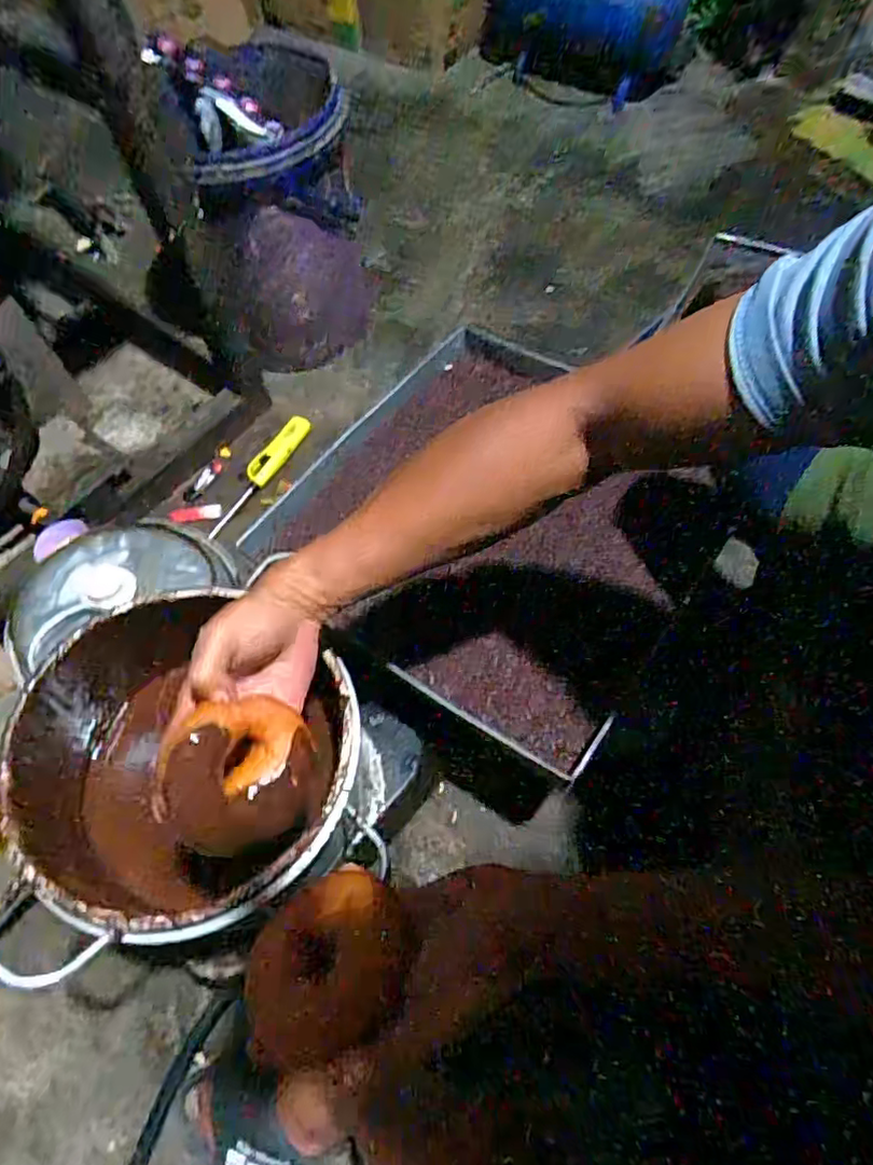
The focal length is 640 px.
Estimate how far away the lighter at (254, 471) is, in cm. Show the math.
Edge pixels: (311, 426), (207, 535)
Actual size ≈ 24.2 cm
Apparent size = √((311 − 207)² + (535 − 426)²) = 151 px
Depth = focal length × actual size ÷ apparent size = 640 × 24.2 ÷ 151 = 102.6 cm
